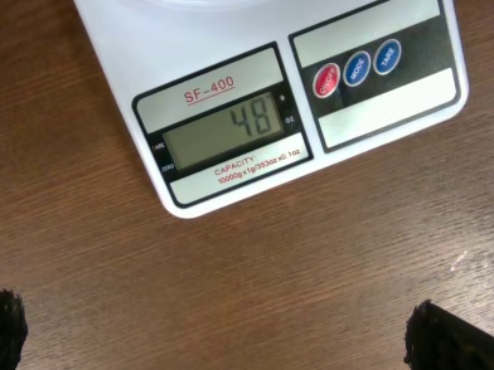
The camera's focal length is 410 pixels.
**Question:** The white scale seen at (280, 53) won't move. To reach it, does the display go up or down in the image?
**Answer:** Up

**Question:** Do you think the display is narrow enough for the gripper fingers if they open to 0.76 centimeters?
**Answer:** No

